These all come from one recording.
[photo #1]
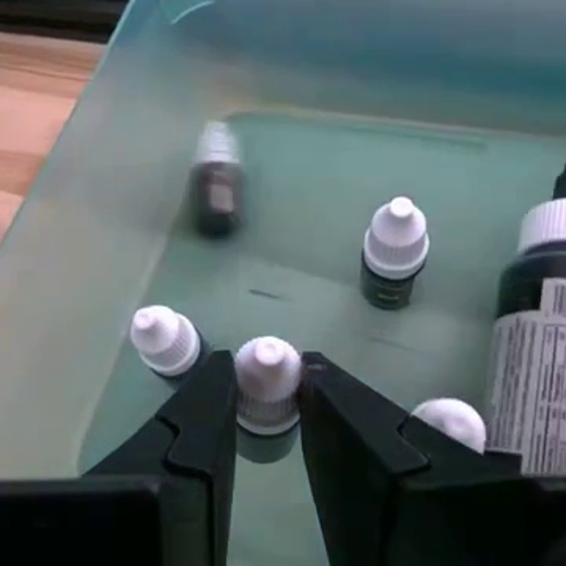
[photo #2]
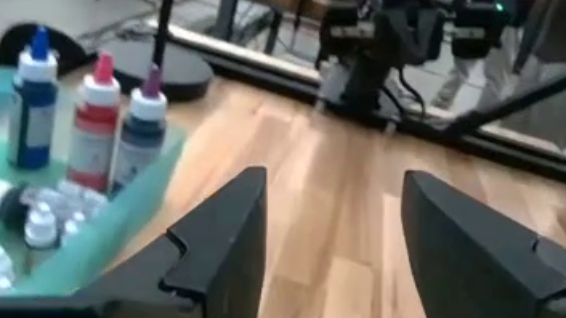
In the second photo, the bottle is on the left.
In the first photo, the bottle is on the right.
